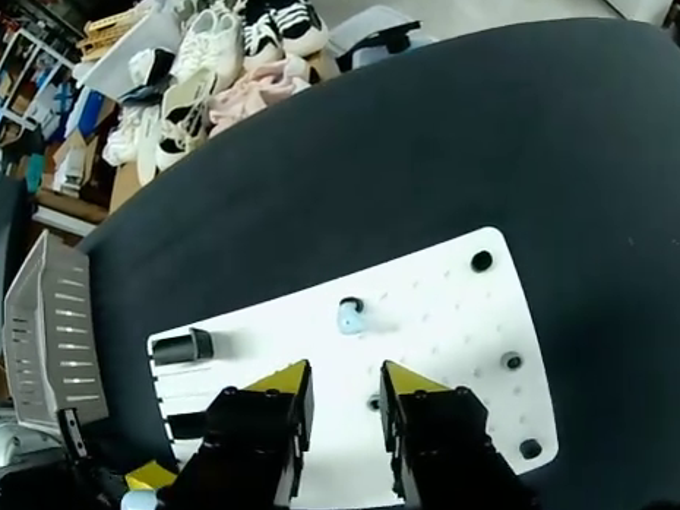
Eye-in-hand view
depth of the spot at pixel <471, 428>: 7.1 centimetres
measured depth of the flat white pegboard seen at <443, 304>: 17.0 centimetres
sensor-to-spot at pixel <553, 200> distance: 16.6 centimetres
